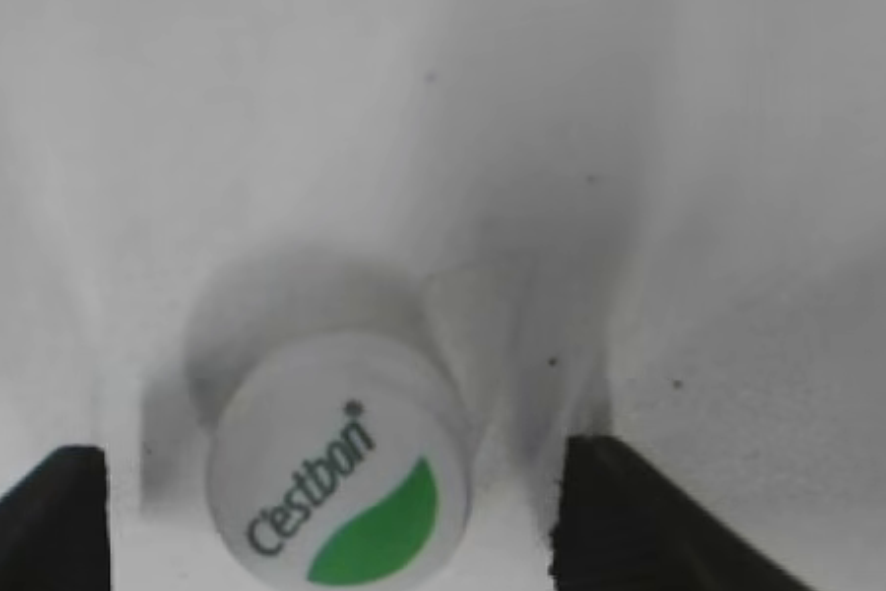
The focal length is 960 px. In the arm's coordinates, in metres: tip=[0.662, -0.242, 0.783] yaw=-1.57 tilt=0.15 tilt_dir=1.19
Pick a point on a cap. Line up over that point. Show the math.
Cap: pixel (335, 485)
Where the gripper would land: (336, 515)
Offset right in the picture ≈ 0.001 m
Offset up in the picture ≈ 0.010 m
Picture right, in the arm's axes = (cos(yaw), sin(yaw)) = (cos(-1.57), sin(-1.57)) = (0.001, -1.000)
Picture up, in the arm's axes = (-sin(yaw), cos(yaw)) = (1.000, 0.001)
Move = offset right · picture right + offset up · picture up = 0.001 · (0.001, -1.000) + 0.010 · (1.000, 0.001) = (0.010, -0.001) m
New position = tip + move = (0.662, -0.242) + (0.010, -0.001) = (0.672, -0.243) m
Length of the move = √(0.010² + (-0.001)²) = 0.010 m
Lined up before moving (within 0.02 m)? 0.010 < 0.02, so yes
